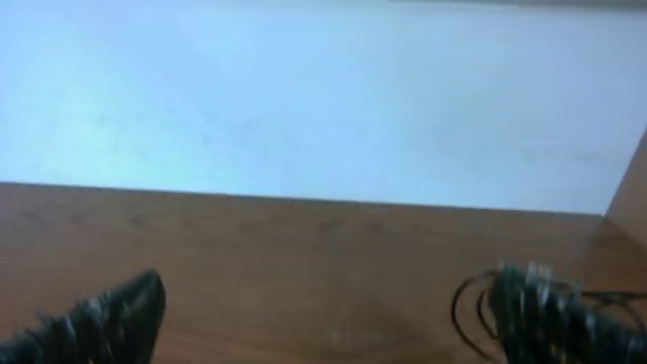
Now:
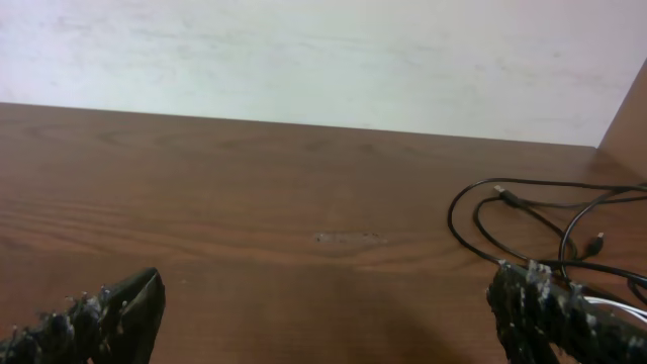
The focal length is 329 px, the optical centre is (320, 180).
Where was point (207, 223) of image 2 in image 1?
[230, 321]
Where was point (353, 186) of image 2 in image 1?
[363, 273]
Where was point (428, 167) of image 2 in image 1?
[434, 246]
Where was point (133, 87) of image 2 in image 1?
[161, 168]
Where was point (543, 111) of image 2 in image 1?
[546, 183]
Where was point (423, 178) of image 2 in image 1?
[429, 261]
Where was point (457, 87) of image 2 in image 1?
[461, 164]
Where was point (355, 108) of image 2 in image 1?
[365, 183]
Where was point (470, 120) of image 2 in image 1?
[476, 192]
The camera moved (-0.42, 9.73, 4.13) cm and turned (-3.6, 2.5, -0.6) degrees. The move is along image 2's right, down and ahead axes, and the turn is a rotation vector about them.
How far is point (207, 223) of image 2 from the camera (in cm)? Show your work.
Match in image 1: (230, 321)
Lens distortion: small
Without the rotation = (230, 321) rotated by (3.6, -2.5, 0.6) degrees = (215, 298)
Disparity in y = 298 - 223 = 75 px
Pixels from centre = 298 - 180 = 118 px
Depth = (focal length · move down - pixels from centre · move ahead) / disparity = (329 · 9.73 - 118 · 4.13) / 75 = (3201.17 - 487.34) / 75 = 2713.83 / 75 = 36.2 cm
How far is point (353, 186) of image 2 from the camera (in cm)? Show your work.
Match in image 1: (363, 273)
Lens distortion: small
Without the rotation = (363, 273) rotated by (3.6, -2.5, 0.6) degrees = (347, 251)
Disparity in y = 251 - 186 = 65 px
Pixels from centre = 251 - 180 = 71 px
Depth = (focal length · move down - pixels from centre · move ahead) / disparity = (329 · 9.73 - 71 · 4.13) / 65 = (3201.17 - 293.23) / 65 = 2907.94 / 65 = 44.7 cm
